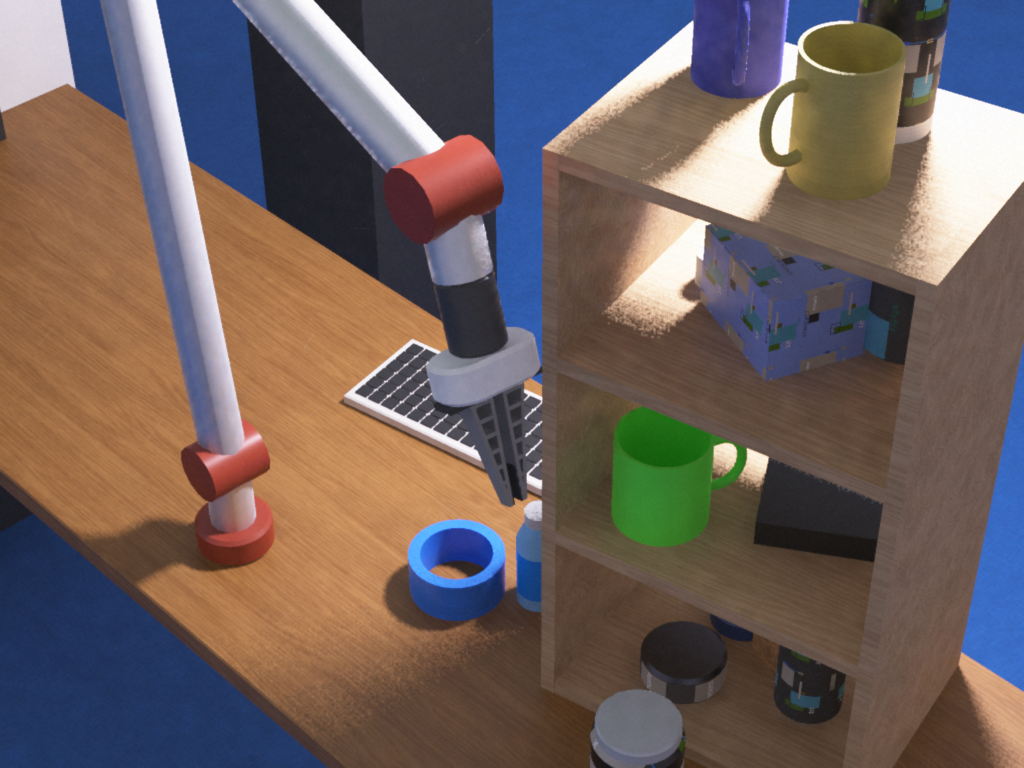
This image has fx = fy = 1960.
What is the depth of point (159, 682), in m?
2.84
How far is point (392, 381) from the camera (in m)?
2.29
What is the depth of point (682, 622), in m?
1.94
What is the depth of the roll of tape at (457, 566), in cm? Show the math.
True span ~ 10.9 cm
Edges: (457, 520), (457, 620)
Span in the image = 620 - 520 = 100 px
Depth = focal length * true span / span in the image = 1960 * 10.9 / 100 = 213.6 cm
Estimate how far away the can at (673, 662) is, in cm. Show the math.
True span ~ 8.3 cm
Edges: (640, 662), (726, 662)
Span in the image = 726 - 640 = 86 px
Depth = focal length * true span / span in the image = 1960 * 8.3 / 86 = 189.2 cm
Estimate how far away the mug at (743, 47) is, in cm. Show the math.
True span ~ 7.3 cm
Edges: (692, 45), (783, 50)
Span in the image = sqrt((783 - 692)**2 + (50 - 45)**2) = 91 px
Depth = focal length * true span / span in the image = 1960 * 7.3 / 91 = 157.2 cm
